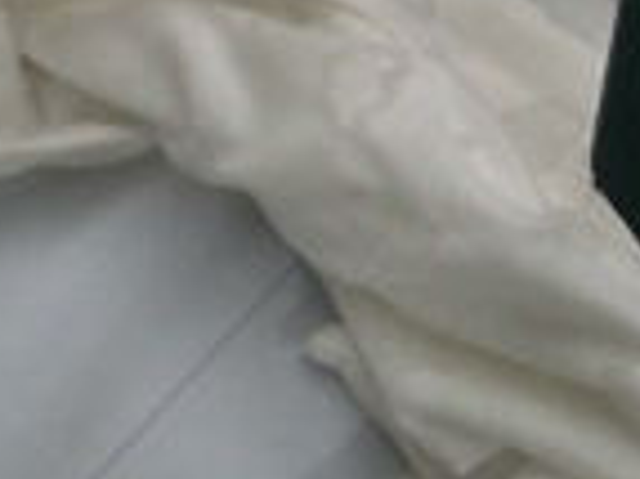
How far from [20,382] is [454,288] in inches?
3.15

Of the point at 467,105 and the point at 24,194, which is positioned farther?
the point at 24,194

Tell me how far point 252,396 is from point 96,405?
0.03 metres

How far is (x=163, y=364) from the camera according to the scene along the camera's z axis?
7.29 inches

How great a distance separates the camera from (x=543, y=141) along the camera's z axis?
0.20 m

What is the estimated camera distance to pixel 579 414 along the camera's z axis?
0.16 metres

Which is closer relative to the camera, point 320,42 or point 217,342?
point 320,42

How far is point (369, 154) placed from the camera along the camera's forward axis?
6.14 inches

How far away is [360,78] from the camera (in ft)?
0.52

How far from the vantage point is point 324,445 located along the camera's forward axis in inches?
7.45

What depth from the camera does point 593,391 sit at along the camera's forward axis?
0.16 metres

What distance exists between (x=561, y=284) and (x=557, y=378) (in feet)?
0.06

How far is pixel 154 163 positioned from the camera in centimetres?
19.8

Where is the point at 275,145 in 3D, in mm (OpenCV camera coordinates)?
(-8, -16, 161)

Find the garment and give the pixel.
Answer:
[270, 38]

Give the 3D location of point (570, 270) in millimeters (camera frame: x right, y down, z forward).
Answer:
(37, 4, 151)

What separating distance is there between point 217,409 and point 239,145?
0.05 metres
